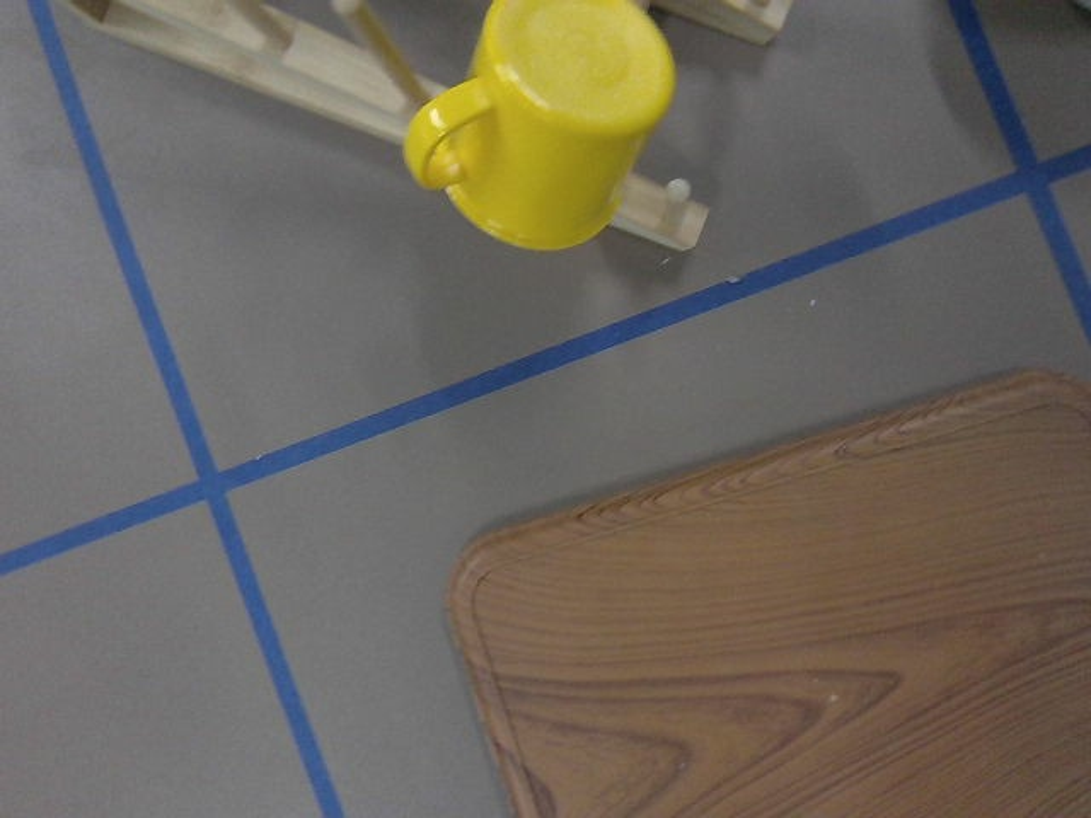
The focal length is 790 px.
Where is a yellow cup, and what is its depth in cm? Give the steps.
Pixel: (532, 144)
Opposite edges: (475, 58), (632, 167)
Apparent size = sqrt((632 - 475)^2 + (167 - 58)^2) = 191 px
Real size: about 6.4 cm
Distance = focal length * real size / apparent size = 790 * 6.4 / 191 = 26.5 cm
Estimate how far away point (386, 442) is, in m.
0.374
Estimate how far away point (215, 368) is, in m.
0.382
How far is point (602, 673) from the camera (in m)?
0.350
